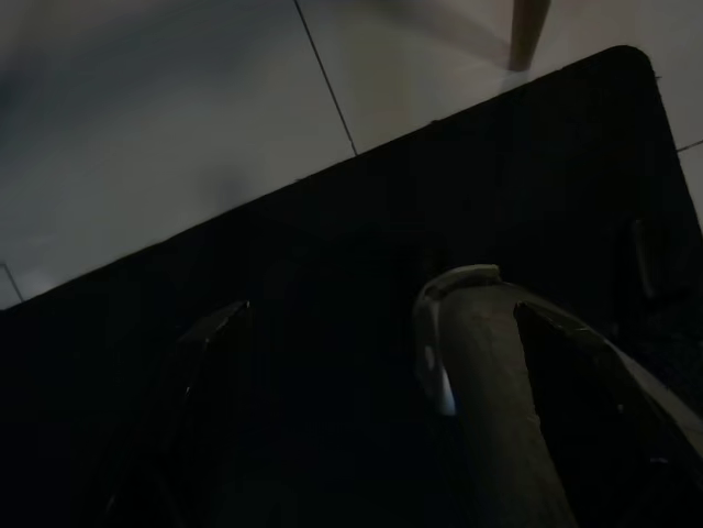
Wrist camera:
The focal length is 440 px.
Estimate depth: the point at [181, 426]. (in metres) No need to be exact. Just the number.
0.07
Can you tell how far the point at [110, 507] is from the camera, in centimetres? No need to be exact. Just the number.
6
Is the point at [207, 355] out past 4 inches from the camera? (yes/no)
no
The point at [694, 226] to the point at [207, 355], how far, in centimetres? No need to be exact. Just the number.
73
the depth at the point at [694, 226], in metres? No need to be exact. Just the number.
0.61
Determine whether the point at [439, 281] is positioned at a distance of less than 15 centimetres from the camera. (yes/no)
no
